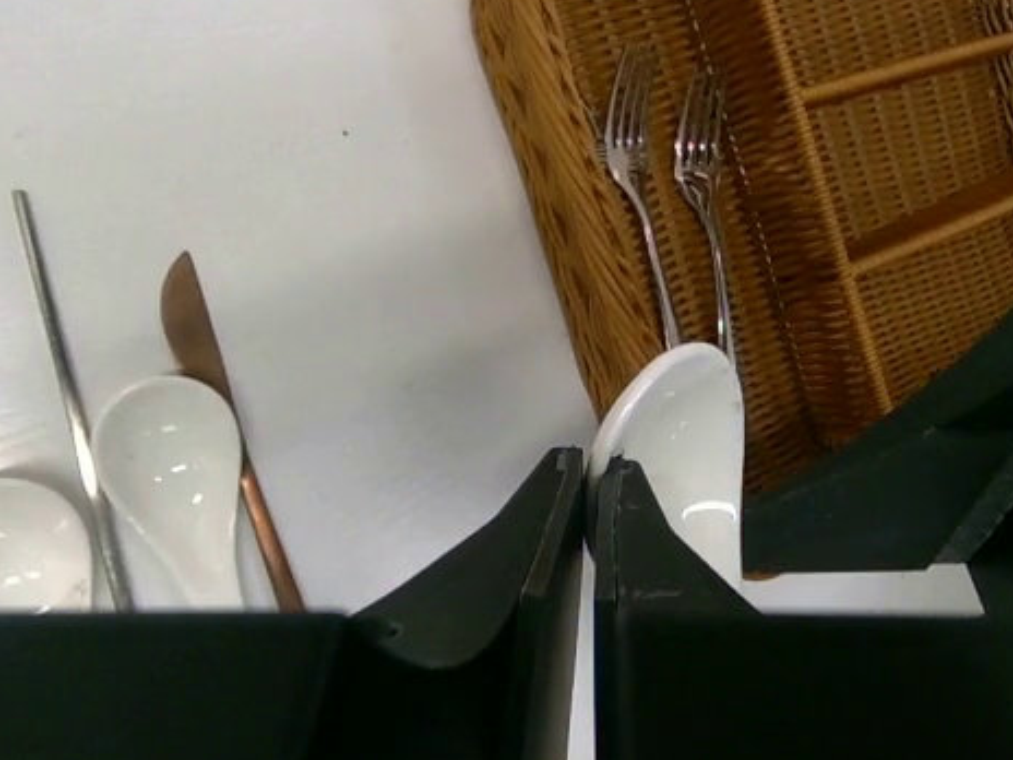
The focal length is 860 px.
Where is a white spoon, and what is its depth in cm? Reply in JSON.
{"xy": [169, 450], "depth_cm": 27.2}
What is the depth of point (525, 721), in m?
0.081
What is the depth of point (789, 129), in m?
0.387
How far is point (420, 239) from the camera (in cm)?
34.0
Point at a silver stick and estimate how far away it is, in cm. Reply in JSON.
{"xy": [114, 571], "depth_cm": 27.3}
